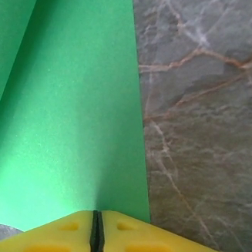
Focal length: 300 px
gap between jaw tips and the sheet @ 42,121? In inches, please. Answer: around 1.4 inches
